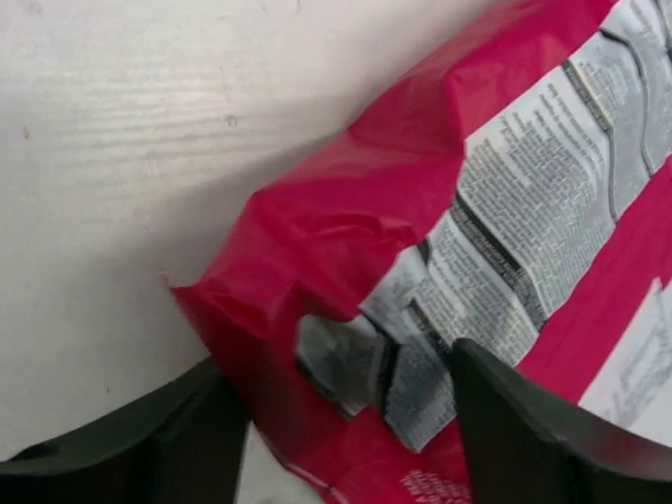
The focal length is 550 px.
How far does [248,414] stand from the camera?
12.9 centimetres

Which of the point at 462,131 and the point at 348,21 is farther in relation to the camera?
the point at 348,21

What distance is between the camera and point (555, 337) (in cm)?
16.1

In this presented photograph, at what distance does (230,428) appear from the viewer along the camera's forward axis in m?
0.11

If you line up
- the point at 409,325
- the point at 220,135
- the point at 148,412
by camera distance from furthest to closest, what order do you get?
the point at 220,135 > the point at 409,325 > the point at 148,412

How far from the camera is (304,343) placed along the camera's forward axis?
0.12m

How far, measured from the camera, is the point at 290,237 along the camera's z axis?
119mm

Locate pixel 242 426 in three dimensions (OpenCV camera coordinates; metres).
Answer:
(-0.021, 0.040, 0.123)

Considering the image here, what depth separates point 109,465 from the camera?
6.5cm

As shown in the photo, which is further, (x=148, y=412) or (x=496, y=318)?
(x=496, y=318)

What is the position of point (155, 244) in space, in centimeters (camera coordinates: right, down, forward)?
(-4.8, -0.2, 14.7)

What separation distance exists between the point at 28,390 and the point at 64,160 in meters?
0.06

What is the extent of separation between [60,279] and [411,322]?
87 millimetres

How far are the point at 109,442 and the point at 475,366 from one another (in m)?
0.07

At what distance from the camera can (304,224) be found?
12.0 cm

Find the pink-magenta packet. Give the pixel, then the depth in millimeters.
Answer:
[514, 222], 145 millimeters

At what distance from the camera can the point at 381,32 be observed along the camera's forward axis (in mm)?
174

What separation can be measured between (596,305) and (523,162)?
0.197ft
